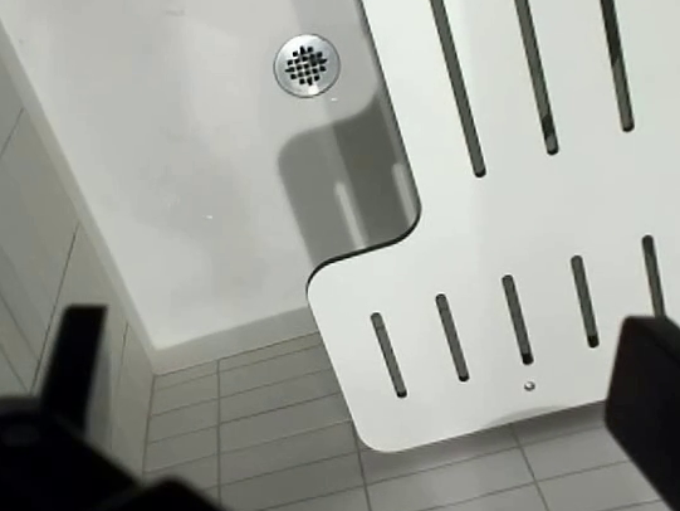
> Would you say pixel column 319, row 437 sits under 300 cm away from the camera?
yes
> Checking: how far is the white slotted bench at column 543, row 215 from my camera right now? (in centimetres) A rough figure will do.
The depth is 126 cm.
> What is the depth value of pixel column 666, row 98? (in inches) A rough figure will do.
About 47 in from the camera.
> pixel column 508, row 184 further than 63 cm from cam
yes
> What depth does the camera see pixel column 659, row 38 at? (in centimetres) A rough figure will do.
The camera is 115 cm from pixel column 659, row 38.
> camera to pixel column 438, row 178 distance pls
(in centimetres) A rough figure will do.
It's roughly 121 cm from the lens.
